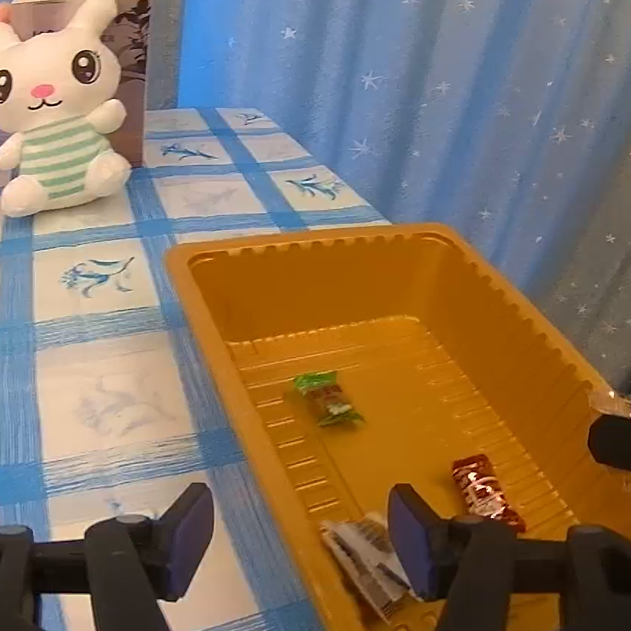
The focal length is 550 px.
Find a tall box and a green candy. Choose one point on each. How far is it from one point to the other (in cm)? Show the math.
Tall box: at (132, 38), depth: about 41.9 cm
Green candy: at (328, 399), depth: about 31.3 cm
Offset across the image: about 35.8 cm
Depth offset = 41.9 - 31.3 = 10.6 cm
Distance = sqrt(offset across the image^2 + depth offset^2) = sqrt(35.8^2 + 10.6^2) = 37.3 cm
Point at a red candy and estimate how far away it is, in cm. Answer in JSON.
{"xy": [488, 493], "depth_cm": 27.7}
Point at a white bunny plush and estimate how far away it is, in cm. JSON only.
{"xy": [55, 111], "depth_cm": 37.4}
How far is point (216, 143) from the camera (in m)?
0.59
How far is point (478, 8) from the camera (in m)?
0.59
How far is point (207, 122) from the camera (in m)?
0.64
